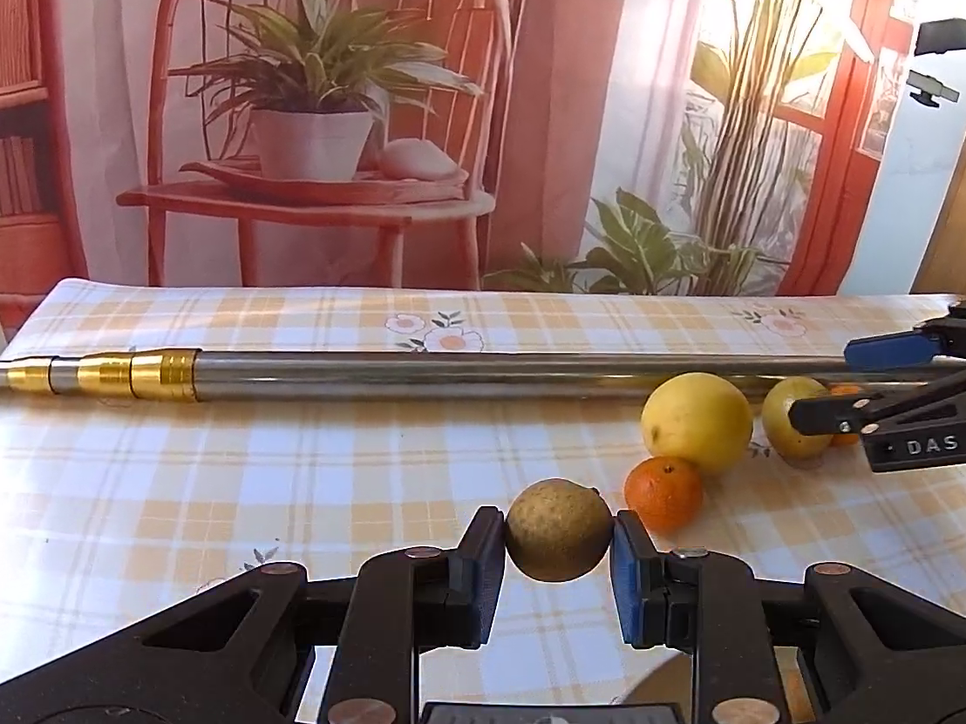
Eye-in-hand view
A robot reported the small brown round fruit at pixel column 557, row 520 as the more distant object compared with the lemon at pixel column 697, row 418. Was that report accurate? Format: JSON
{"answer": "no"}
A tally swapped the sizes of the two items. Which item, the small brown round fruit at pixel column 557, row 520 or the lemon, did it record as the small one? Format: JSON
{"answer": "the lemon"}
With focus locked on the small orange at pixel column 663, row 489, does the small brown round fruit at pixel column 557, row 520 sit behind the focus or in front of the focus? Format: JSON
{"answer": "in front of the focus"}
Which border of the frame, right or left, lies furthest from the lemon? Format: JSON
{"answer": "left"}
